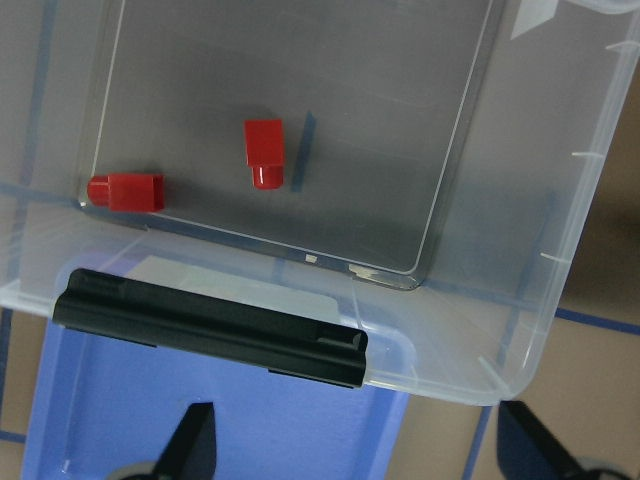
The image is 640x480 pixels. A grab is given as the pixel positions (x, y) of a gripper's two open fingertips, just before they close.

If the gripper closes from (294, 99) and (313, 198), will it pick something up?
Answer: No

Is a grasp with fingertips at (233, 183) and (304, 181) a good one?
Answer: Yes

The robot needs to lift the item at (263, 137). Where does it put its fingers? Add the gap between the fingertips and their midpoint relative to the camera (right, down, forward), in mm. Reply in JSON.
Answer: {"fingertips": [[237, 157], [297, 154]], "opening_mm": 52, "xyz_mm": [-50, -74, 410]}

